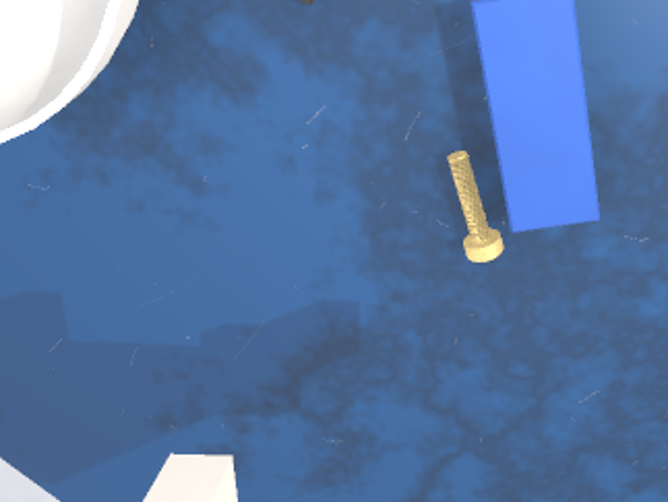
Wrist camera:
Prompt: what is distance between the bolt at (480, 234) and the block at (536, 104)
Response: approximately 59 millimetres

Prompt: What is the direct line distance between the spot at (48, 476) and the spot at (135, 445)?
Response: approximately 56 millimetres

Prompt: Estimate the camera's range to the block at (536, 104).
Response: approximately 203 millimetres

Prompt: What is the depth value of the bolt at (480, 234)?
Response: approximately 242 millimetres

